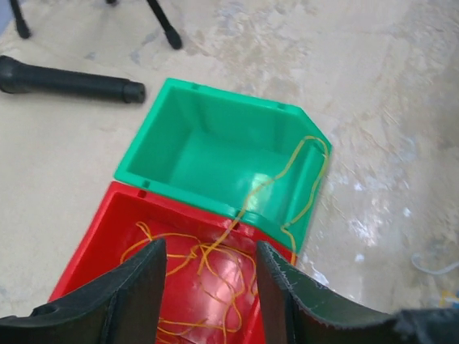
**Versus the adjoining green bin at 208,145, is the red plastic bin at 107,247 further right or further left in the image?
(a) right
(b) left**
(b)

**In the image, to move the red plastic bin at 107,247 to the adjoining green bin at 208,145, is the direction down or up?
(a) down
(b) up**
(b)

